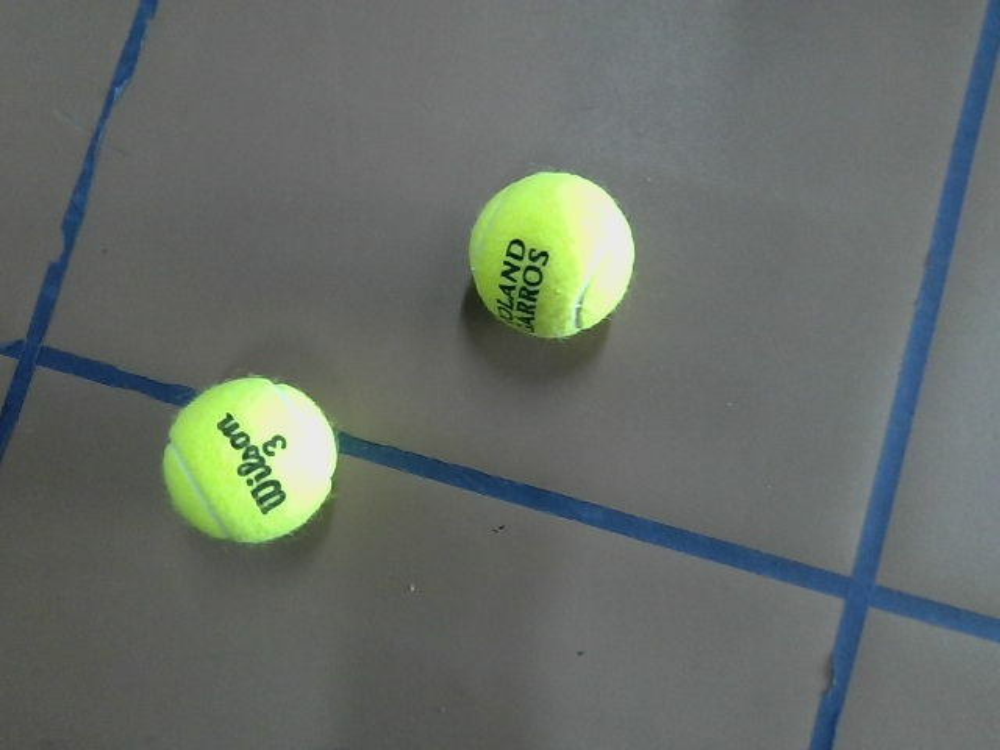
the tennis ball at (252, 449)_width (cm): 6.4
the tennis ball at (252, 449) depth estimate (cm): 27.5
